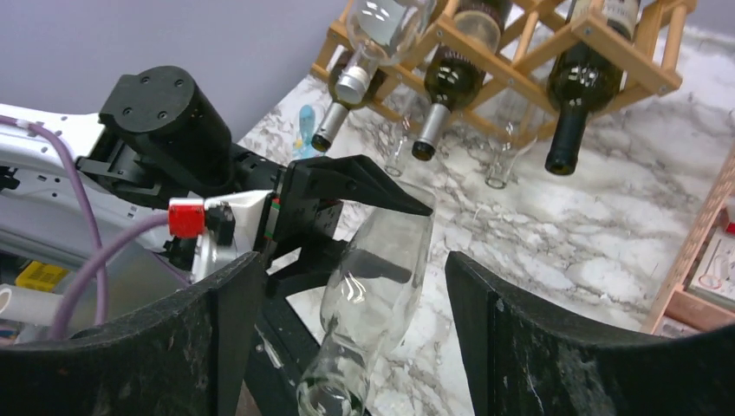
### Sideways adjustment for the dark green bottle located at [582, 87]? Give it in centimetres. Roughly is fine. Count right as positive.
+23

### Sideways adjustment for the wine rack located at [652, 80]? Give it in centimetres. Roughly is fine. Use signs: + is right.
+29

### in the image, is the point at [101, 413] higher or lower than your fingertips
lower

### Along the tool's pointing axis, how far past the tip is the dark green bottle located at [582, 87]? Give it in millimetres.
275

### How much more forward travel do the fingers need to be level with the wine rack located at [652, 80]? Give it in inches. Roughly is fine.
10

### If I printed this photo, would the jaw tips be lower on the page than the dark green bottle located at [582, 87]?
yes

